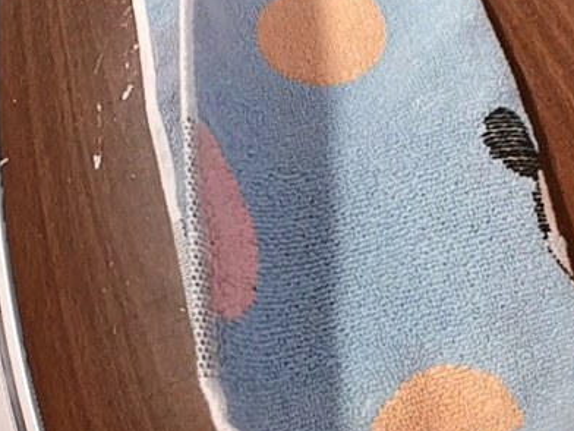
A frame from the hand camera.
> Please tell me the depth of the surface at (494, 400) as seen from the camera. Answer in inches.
4.8 in from the camera.
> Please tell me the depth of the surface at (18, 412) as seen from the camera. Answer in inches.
8.1 in from the camera.
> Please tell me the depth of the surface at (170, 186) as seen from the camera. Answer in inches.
7.5 in from the camera.
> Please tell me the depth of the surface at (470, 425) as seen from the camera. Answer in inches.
4.8 in from the camera.
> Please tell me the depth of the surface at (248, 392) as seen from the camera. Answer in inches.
4.6 in from the camera.
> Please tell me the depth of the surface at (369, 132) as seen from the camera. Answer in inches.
6.0 in from the camera.
